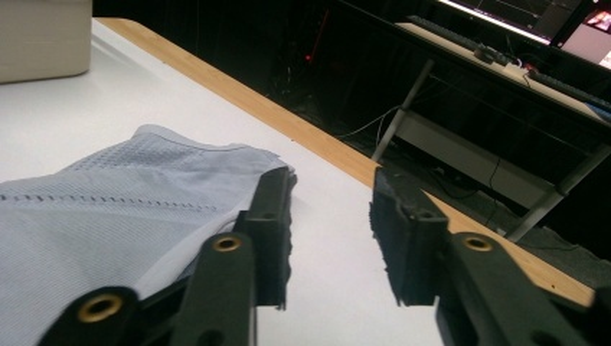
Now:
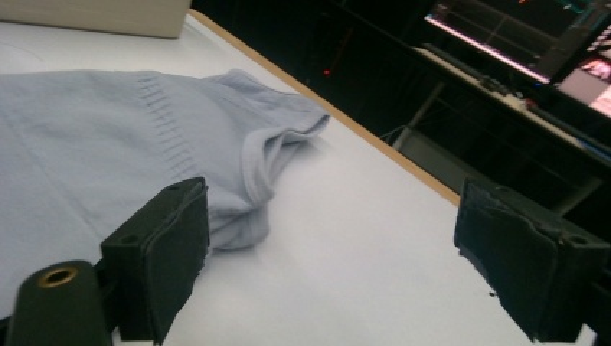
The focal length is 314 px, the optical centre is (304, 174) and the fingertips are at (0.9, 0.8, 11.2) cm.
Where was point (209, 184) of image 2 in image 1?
out of view
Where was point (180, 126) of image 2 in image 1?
out of view
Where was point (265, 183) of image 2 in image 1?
out of view
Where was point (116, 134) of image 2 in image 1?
out of view
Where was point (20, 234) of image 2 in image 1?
out of view
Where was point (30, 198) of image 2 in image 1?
out of view
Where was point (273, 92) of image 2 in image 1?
[205, 153]
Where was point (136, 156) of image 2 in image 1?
out of view
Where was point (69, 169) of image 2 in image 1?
out of view
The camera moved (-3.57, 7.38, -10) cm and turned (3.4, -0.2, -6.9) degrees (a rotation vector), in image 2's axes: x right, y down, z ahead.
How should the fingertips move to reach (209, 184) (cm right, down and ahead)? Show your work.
In image 1: out of view, so can't triangulate
Depth by eye ≈ 17.1 cm
Right of the camera = (x − centre x) × depth ÷ focal length = (209 − 304) × 17.1 ÷ 314 = -5.2 cm
Down from the camera = (y − centre y) × depth ÷ focal length = (184 − 174) × 17.1 ÷ 314 = 0.5 cm
Offset = (right, down, depth) − fingertips = (-5.2, 0.5, 17.1) − (0.9, 0.8, 11.2) = (-6.1, -0.3, 5.9) cm
Between the fingers? no
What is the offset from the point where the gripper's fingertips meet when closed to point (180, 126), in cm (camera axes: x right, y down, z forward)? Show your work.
In image 1: out of view, so can't triangulate
Depth by eye ≈ 19.3 cm
Right of the camera = (x − centre x) × depth ÷ focal length = (180 − 304) × 19.3 ÷ 314 = -7.6 cm
Down from the camera = (y − centre y) × depth ÷ focal length = (126 − 174) × 19.3 ÷ 314 = -3.0 cm
Offset = (right, down, depth) − fingertips = (-7.6, -3.0, 19.3) − (0.9, 0.8, 11.2) = (-8.5, -3.8, 8.1) cm
Between the fingers? no
